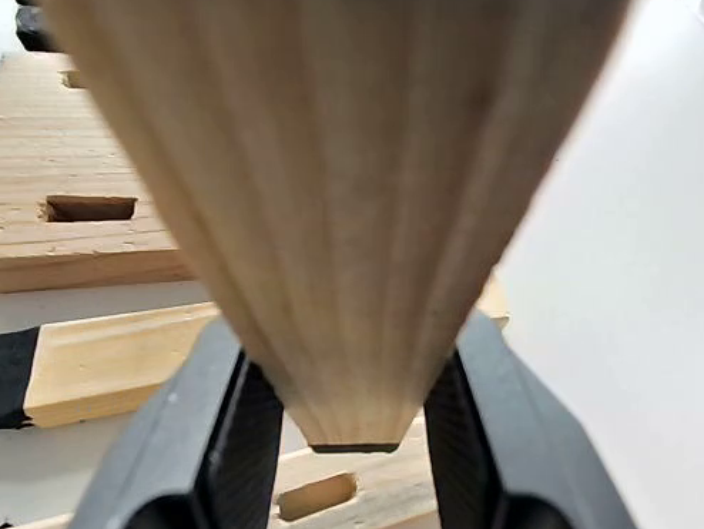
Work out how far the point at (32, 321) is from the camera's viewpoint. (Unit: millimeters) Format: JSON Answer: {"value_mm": 187}
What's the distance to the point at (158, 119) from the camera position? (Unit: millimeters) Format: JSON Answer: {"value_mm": 40}
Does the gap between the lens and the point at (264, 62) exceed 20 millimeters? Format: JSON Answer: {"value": true}
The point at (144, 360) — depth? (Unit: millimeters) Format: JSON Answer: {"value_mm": 166}
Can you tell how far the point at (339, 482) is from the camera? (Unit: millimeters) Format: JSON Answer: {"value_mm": 158}
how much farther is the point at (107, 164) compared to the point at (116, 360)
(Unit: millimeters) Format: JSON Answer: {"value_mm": 42}
